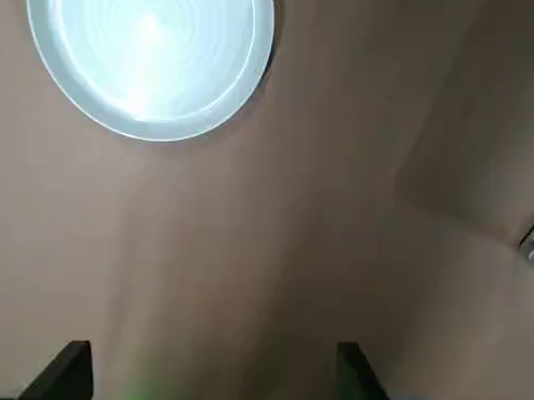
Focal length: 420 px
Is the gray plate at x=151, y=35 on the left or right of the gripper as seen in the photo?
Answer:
left
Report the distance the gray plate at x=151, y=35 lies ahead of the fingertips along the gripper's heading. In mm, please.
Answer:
approximately 192 millimeters
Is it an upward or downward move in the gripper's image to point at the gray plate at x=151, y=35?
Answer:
up
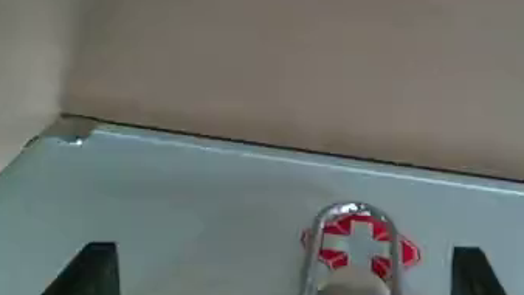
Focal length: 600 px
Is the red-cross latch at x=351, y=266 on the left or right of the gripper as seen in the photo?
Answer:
right
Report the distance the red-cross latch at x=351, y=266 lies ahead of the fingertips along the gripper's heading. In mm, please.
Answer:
approximately 8 millimeters
